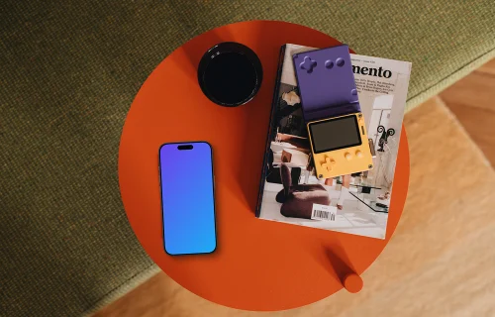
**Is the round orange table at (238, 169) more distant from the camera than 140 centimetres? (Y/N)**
N.

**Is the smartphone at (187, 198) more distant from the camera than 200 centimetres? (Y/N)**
N.

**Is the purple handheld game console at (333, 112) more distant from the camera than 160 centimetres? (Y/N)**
N.

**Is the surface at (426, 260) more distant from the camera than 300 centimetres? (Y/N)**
N.

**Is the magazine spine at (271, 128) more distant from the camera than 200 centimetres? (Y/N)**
N.

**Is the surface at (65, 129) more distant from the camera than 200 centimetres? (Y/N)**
N.

